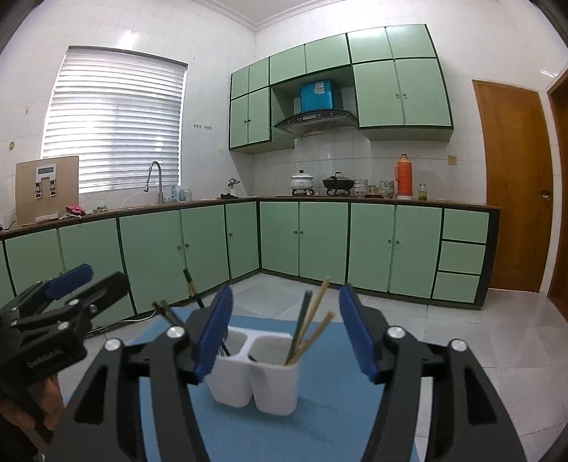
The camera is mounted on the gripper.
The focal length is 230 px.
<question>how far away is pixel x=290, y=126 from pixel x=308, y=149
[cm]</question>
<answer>40.2 cm</answer>
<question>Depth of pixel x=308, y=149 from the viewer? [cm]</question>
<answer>240.6 cm</answer>
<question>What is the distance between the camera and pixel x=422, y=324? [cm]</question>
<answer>121.1 cm</answer>
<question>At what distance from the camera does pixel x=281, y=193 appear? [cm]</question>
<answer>269.5 cm</answer>
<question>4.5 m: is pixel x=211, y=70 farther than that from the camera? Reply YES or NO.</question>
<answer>NO</answer>
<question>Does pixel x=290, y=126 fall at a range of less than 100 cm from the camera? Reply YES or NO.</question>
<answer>NO</answer>
